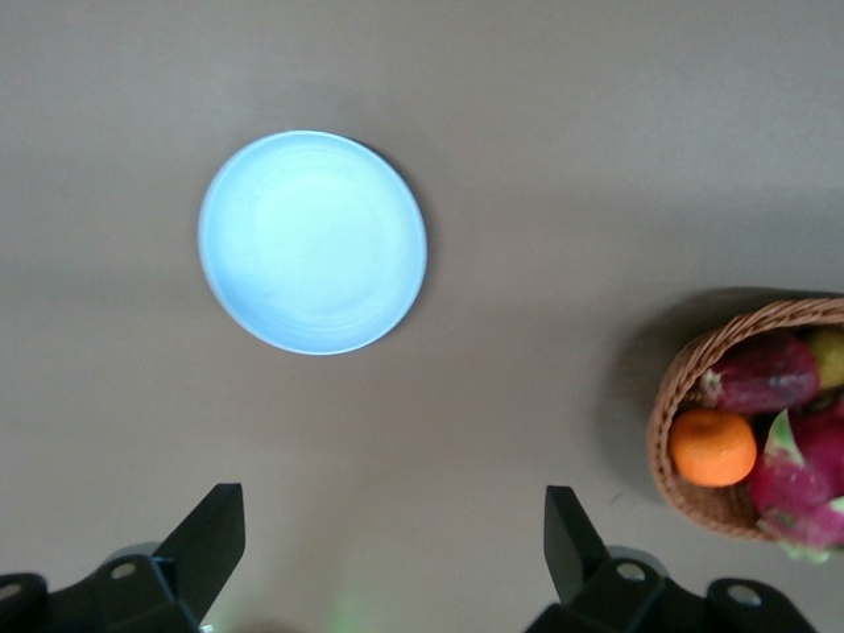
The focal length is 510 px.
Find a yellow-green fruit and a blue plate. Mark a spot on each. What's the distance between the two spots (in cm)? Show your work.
Yellow-green fruit: at (824, 342), depth ≈ 42.7 cm
Blue plate: at (314, 251), depth ≈ 47.0 cm
Difference across the image ≈ 44.6 cm
Depth difference = 47.0 − 42.7 = 4.3 cm
Distance = √(difference across the image² + depth difference²) = √(44.6² + 4.3²) = 44.8 cm
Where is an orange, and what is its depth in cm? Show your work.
Position in the image: (710, 442)
Edges: (712, 410), (712, 485)
Apparent span = 485 − 410 = 75 px
Actual span ≈ 6.5 cm
Distance = focal length × actual span ÷ apparent span = 510 × 6.5 ÷ 75 = 44.2 cm
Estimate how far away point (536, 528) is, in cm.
56.5
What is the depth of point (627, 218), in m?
0.456
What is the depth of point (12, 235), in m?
0.475
